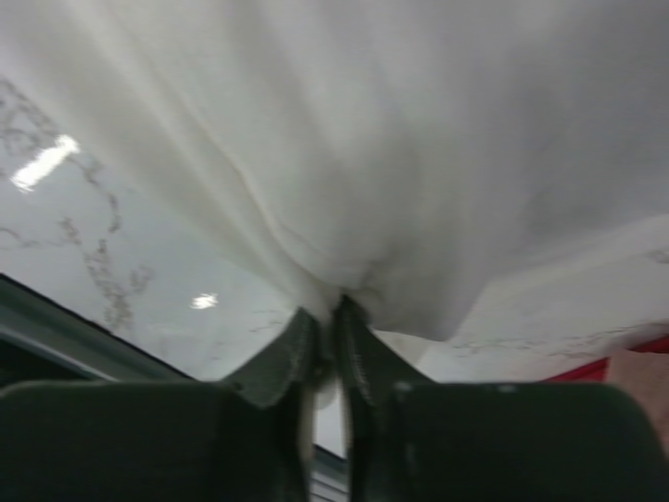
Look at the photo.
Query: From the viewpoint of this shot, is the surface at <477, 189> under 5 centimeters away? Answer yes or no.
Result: no
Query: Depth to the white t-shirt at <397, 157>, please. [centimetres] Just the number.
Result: 10.5
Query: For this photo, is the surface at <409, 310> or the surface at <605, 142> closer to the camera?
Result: surface at <605, 142>
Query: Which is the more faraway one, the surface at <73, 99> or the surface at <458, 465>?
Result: surface at <73, 99>
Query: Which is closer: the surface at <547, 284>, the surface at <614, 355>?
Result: surface at <547, 284>
